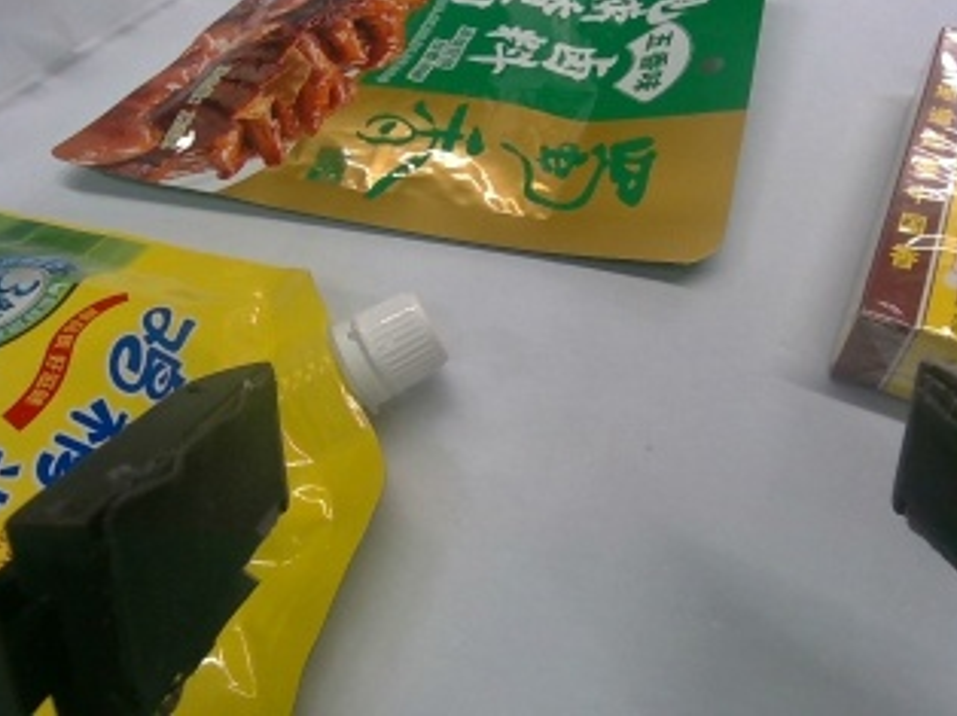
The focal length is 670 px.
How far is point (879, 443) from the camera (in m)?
0.146
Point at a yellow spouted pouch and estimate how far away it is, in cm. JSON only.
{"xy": [68, 333], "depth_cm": 15.8}
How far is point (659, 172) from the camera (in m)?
0.193
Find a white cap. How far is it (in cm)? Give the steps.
Pixel: (391, 354)
Endpoints: (345, 372), (430, 330)
Span in the image = √((430 - 345)² + (372 - 330)²) = 95 px
Actual span ≈ 2.0 cm
Depth = focal length × actual span / span in the image = 670 × 2.0 / 95 = 14.1 cm
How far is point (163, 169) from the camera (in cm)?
22.4
